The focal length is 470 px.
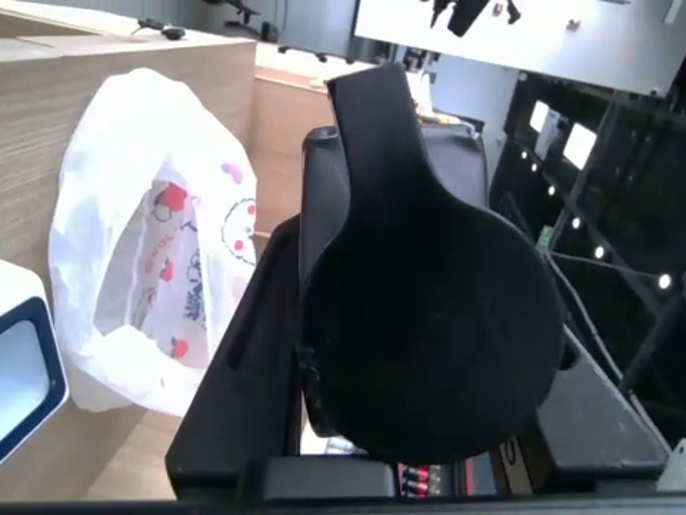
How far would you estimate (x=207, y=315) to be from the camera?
0.52 meters

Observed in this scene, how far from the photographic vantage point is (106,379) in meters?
0.44

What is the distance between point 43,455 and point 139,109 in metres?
0.34

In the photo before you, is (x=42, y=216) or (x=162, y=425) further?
(x=162, y=425)

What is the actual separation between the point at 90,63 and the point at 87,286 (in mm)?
180

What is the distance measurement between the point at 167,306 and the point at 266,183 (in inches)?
14.00

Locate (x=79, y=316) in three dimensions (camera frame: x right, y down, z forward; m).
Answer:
(-0.217, 0.049, 0.379)

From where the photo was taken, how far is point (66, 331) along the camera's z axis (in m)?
0.39

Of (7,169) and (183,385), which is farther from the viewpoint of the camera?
(183,385)

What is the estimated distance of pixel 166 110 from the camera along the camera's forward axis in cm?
38.4

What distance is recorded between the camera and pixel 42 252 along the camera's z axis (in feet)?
1.23

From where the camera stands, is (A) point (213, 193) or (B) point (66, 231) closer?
(B) point (66, 231)

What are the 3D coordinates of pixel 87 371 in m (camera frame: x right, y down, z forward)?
(-0.236, 0.105, 0.426)

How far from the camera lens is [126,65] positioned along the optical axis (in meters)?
0.42

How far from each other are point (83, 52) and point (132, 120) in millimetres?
61

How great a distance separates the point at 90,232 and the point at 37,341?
0.09m

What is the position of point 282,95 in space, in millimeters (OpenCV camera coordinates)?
(-103, -274, 785)

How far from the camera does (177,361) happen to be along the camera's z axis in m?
0.55

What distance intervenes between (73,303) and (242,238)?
0.18 meters

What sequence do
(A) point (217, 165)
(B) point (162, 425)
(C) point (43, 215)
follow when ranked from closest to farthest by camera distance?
(C) point (43, 215), (A) point (217, 165), (B) point (162, 425)

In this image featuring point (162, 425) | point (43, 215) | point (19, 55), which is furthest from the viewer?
point (162, 425)

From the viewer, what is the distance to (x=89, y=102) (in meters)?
0.38

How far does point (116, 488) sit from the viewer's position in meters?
0.54
